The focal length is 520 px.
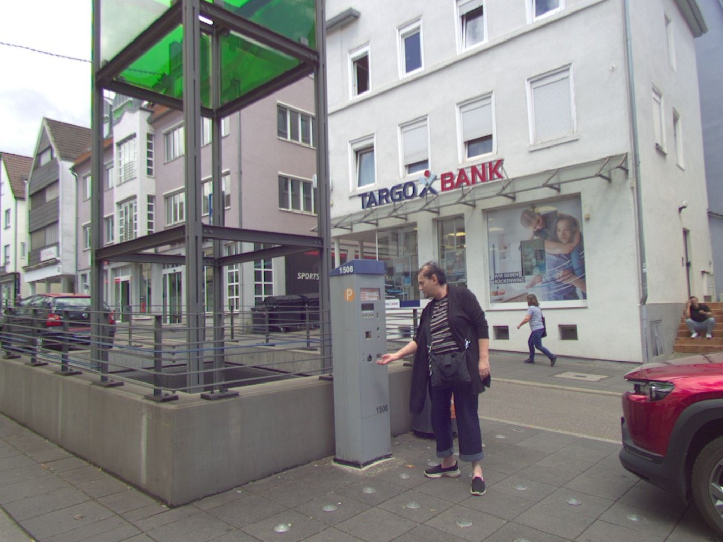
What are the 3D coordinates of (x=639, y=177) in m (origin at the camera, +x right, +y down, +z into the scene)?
(5.88, -1.92, 10.79)

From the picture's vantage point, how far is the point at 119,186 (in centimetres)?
2689

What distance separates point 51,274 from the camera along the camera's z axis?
118 ft

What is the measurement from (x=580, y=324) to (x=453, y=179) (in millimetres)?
4579

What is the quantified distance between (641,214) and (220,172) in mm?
16173

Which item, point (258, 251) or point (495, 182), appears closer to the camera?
point (258, 251)

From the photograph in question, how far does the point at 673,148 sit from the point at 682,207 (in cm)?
163

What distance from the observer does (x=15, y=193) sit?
42.8 metres

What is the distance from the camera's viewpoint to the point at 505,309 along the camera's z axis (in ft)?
41.6

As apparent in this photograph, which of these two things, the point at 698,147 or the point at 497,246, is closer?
the point at 497,246

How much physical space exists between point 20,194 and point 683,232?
47.0 m

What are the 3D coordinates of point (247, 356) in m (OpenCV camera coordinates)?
(-1.72, 1.26, 7.89)

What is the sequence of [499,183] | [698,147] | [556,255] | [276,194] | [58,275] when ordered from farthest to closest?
[58,275] > [276,194] > [698,147] > [499,183] > [556,255]

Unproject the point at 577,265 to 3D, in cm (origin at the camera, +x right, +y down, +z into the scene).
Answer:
(494, -11, 1172)

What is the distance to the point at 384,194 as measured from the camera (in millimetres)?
14585

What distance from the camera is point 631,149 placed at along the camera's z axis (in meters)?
10.9

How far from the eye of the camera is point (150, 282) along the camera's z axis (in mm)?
25910

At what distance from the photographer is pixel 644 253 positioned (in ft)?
35.0

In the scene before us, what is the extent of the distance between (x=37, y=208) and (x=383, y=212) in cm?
3372

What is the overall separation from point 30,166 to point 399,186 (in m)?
44.2

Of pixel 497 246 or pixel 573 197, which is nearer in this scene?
pixel 573 197

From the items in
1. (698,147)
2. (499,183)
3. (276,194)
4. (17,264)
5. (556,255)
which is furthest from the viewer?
(17,264)

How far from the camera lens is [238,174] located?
2065cm
